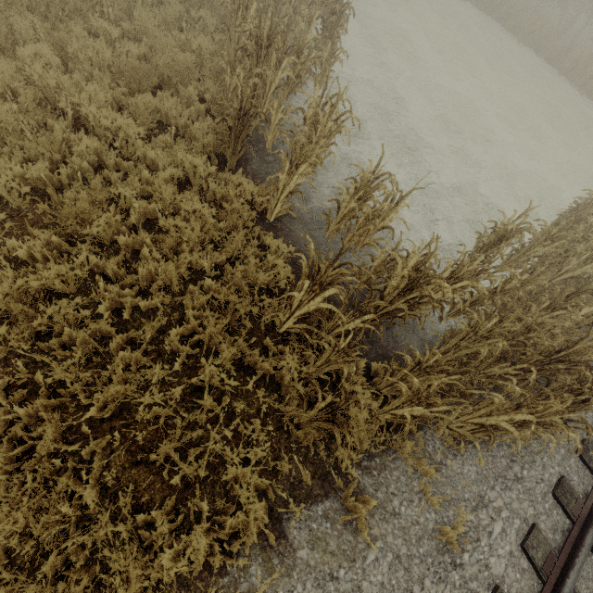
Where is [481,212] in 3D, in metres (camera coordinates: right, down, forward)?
(5.71, -2.59, 9.16)

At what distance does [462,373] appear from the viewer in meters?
5.10

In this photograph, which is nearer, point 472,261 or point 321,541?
point 321,541

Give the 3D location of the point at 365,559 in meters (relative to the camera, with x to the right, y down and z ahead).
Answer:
(0.75, 2.86, 3.22)

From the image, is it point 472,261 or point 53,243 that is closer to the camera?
point 53,243

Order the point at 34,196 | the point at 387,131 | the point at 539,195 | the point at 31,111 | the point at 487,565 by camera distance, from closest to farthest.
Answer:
the point at 487,565 → the point at 34,196 → the point at 31,111 → the point at 387,131 → the point at 539,195

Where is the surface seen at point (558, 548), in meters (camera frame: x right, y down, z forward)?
(3.44, 3.32, 3.89)

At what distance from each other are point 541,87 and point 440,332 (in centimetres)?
2621

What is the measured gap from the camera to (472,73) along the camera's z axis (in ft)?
54.2

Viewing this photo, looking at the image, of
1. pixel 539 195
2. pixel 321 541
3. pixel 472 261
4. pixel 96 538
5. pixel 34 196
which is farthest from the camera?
pixel 539 195

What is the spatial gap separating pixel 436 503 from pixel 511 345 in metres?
3.20

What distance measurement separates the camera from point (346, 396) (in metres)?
4.34

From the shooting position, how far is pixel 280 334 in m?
4.70

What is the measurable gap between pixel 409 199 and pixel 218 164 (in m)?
5.05

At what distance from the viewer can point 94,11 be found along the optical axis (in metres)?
6.04

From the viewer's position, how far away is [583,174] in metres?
15.1

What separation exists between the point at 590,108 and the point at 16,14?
33463mm

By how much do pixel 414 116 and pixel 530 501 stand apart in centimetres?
1153

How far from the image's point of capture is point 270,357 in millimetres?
4129

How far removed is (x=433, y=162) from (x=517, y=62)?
21719mm

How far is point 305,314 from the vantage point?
3.96 metres

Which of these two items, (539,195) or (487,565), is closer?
(487,565)

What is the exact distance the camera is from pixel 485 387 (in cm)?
481
